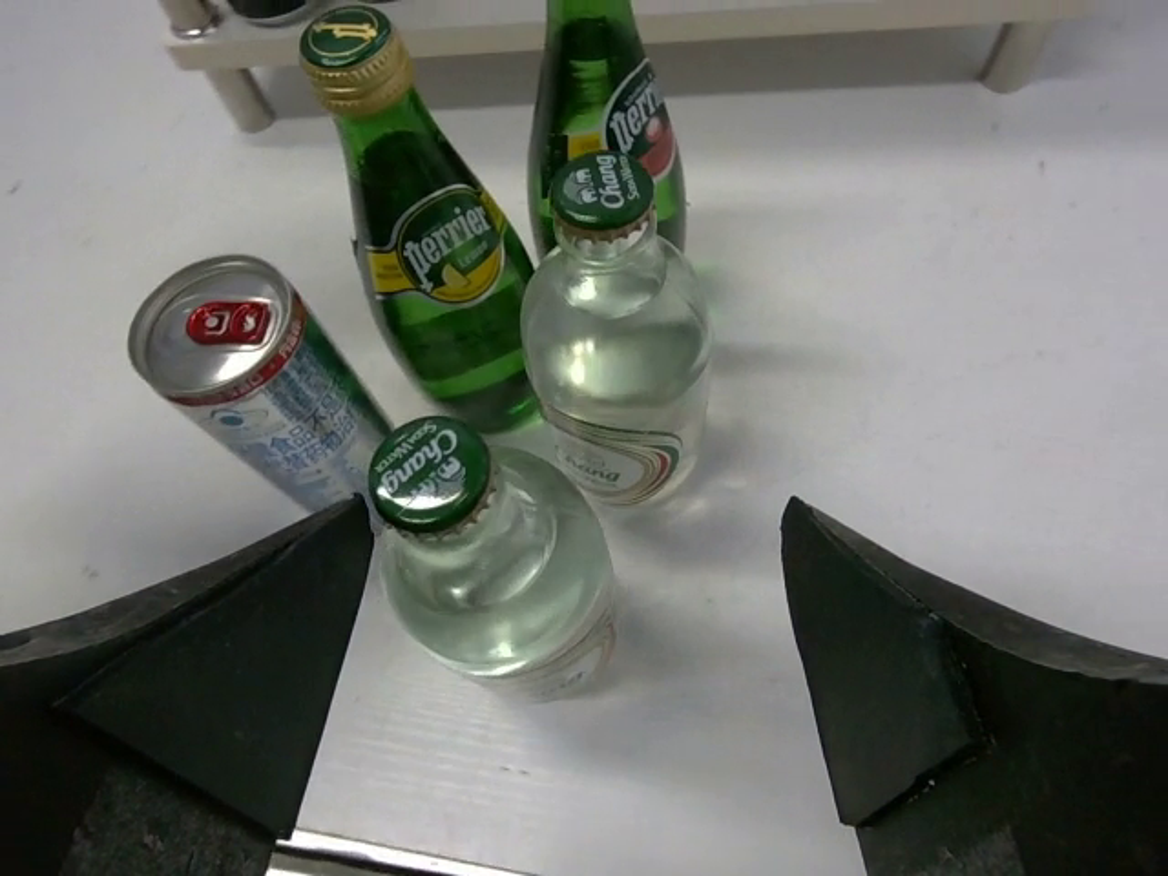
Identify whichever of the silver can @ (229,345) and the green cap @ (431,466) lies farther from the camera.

The silver can

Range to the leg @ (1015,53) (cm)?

39 cm

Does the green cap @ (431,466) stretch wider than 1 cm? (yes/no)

Yes

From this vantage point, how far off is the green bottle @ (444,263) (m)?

0.24 m

